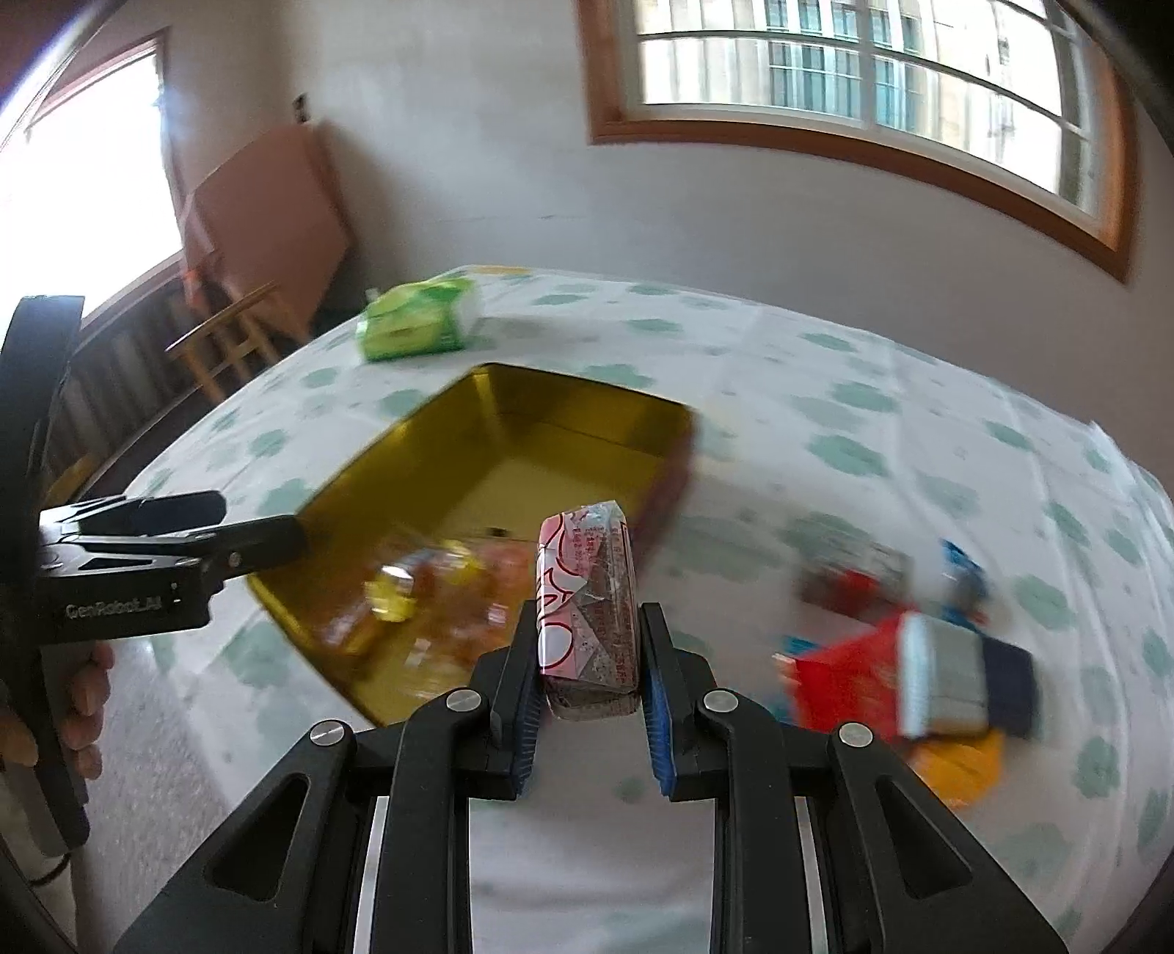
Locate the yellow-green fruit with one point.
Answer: I can't see the yellow-green fruit here.
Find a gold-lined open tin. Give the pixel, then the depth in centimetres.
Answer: 588,393, 30.5 cm
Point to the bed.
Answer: I don't see a bed.
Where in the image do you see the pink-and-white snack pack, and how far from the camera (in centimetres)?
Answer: 588,610, 10.2 cm
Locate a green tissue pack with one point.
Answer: 415,320
